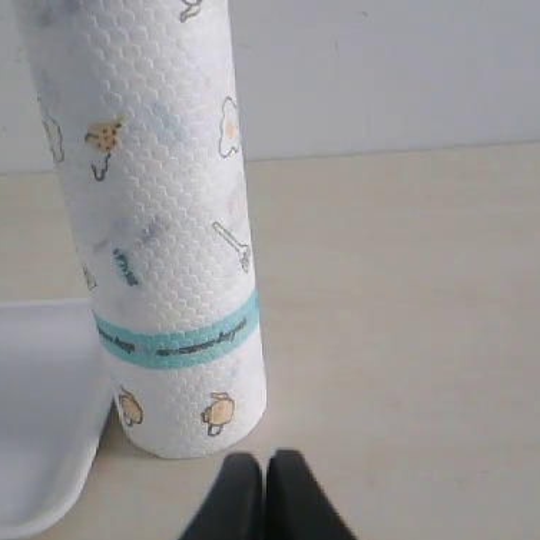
Question: Estimate how much forward motion is left before the fingertips draw level with the paper towel roll at <132, 75>. (in cm)
Answer: ~17.1 cm

Question: Is the paper towel roll at <132, 75> sitting left or right of the fingertips?
Answer: Left

Question: Estimate the vertical offset, in the gripper frame, from the end-effector axis to the paper towel roll at <132, 75>. (in cm)
Answer: 6.4 cm up

